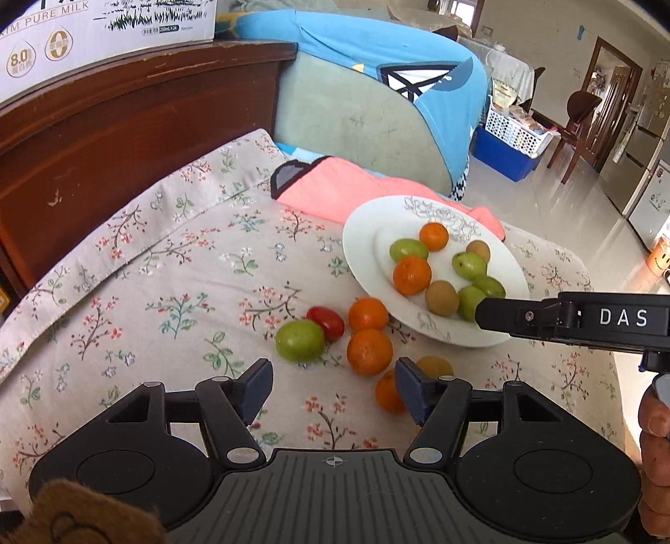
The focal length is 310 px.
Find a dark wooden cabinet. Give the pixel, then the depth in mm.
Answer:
(126, 126), 218 mm

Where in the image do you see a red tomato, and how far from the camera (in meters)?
(325, 321), 0.223 meters

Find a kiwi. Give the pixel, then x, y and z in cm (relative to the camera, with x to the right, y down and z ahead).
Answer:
(436, 366), at (6.9, 5.3, 20.4)

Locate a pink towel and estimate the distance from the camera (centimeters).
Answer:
[335, 188], 34.6 centimeters

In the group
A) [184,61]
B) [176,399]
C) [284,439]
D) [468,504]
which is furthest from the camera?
[184,61]

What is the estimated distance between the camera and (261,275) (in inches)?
10.36

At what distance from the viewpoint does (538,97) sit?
2899 mm

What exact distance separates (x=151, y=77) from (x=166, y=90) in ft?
0.119

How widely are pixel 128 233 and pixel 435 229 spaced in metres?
0.301

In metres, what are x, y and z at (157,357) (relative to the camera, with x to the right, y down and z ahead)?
(-0.128, 0.049, 0.194)

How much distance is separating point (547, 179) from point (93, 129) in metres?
2.498

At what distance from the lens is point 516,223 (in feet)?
3.887

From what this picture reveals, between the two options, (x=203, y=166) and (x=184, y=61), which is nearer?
(x=184, y=61)

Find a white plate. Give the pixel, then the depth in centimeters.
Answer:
[364, 247], 29.1 centimeters

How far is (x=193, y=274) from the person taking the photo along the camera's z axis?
251 millimetres

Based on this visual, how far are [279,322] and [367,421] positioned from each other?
0.320ft

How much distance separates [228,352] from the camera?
21.0 cm

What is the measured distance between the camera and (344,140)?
1.528 ft

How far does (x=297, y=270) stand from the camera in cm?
27.5

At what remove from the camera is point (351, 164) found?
1.341 ft

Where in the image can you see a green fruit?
[300, 340]

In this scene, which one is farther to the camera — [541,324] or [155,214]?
[155,214]

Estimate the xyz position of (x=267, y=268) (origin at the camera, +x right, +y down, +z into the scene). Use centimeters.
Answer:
(-6.0, -1.8, 27.0)
